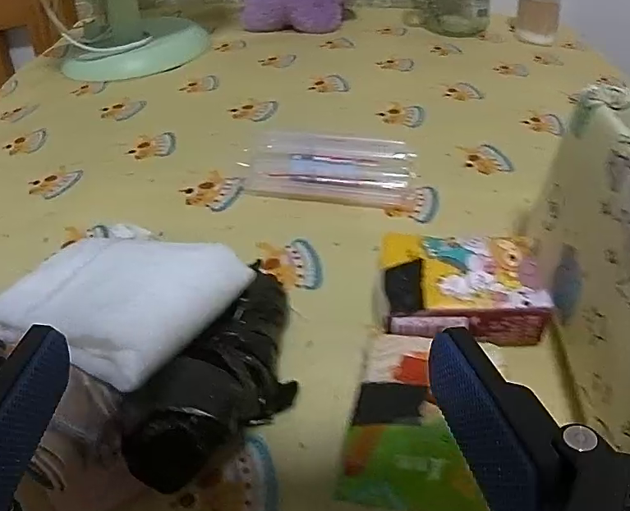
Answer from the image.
Question: Of the two, the surface at <131, 453> and the surface at <447, 393>, which is closest to the camera?
Answer: surface at <447, 393>

Question: What's the spatial distance between the surface at <448, 357> and the surface at <255, 251>? (Unit: cm) Digits only.
Answer: 17.0

Question: Please tell me whether the surface at <42, 117> or the surface at <448, 357> is farther from the camera.
Answer: surface at <42, 117>

Question: Work out how far the surface at <258, 43> is from the camera's viewpoint. (Unit: cm) Digits only.
Answer: 52.4

